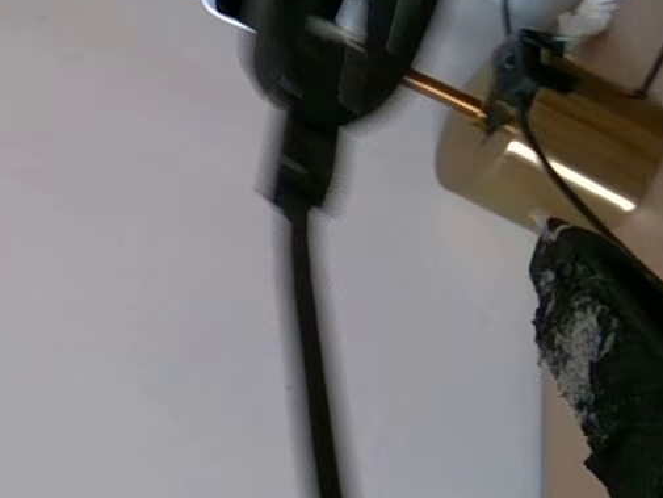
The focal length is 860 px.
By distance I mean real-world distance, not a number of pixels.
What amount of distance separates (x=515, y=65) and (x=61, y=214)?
33.2cm

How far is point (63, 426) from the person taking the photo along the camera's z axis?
46.3cm

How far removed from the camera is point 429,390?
0.598m

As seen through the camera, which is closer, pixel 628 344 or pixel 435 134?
pixel 628 344

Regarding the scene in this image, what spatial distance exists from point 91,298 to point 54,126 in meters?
0.132

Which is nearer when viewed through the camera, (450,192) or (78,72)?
(78,72)

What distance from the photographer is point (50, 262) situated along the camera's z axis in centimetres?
51.1

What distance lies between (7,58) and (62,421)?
268 mm

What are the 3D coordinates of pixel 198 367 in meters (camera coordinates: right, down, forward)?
(-0.083, 0.074, 0.523)

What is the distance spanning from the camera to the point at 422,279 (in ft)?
2.117

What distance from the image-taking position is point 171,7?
0.669 m

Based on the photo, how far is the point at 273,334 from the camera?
562 millimetres

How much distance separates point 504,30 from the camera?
0.836 m

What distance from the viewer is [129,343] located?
509 millimetres

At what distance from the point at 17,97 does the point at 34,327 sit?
174mm

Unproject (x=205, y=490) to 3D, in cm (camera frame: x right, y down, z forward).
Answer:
(-7.3, 14.0, 48.5)

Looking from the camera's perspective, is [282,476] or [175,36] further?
[175,36]
